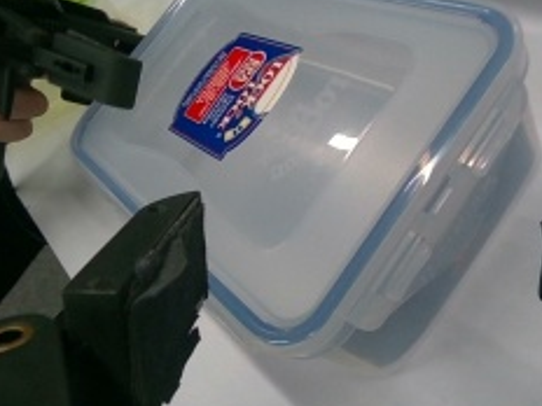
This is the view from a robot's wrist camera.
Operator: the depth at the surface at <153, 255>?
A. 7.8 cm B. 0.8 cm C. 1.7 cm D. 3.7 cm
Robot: A.
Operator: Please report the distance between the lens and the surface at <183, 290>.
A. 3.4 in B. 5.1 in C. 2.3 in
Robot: A.
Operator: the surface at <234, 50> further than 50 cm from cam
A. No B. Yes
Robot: A.
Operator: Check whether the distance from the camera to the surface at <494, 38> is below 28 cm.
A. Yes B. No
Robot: A.
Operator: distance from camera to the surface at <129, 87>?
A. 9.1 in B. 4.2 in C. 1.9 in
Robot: A.
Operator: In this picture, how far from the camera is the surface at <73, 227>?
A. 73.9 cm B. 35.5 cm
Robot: B.
